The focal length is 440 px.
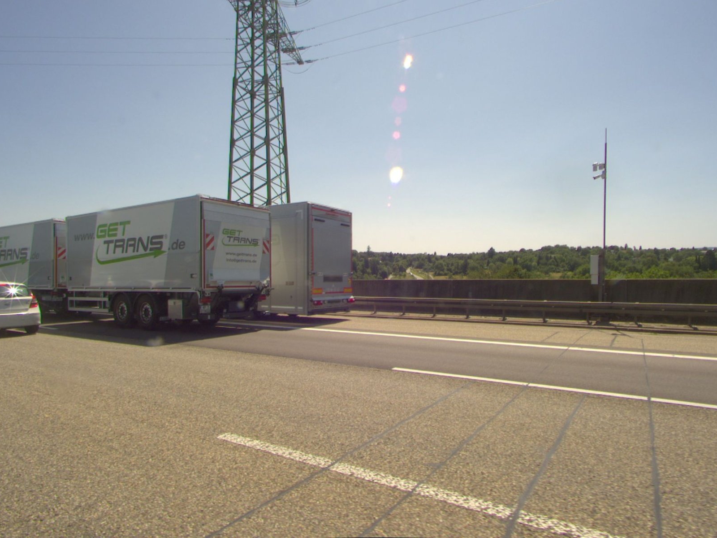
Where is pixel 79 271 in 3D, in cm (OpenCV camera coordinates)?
(-947, 9, 1538)

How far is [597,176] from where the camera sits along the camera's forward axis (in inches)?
541

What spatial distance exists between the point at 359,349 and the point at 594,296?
922 centimetres

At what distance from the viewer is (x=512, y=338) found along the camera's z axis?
36.7 feet

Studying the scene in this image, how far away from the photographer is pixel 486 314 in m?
16.4

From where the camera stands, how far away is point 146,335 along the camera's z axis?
479 inches

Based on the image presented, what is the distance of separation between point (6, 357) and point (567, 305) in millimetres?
14322

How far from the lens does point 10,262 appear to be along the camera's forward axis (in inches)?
734

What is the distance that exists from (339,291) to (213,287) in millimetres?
4776

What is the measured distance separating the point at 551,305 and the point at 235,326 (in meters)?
10.3

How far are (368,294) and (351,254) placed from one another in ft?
12.0

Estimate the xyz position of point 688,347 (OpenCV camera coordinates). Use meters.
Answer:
(7.37, 1.69, 9.51)

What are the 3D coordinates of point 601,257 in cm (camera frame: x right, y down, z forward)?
(783, -37, 1389)

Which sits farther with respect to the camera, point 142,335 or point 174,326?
point 174,326

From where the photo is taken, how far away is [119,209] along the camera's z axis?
555 inches

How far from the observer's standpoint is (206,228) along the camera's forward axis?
11862mm

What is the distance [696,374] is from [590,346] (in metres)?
2.97

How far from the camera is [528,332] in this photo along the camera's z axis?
1240 cm

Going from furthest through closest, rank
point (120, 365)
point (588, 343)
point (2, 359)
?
point (588, 343), point (2, 359), point (120, 365)

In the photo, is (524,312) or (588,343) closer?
(588,343)

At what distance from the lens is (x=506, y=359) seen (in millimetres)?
8199

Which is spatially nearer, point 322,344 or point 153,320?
point 322,344

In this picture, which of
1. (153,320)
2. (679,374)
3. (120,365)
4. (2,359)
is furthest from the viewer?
(153,320)
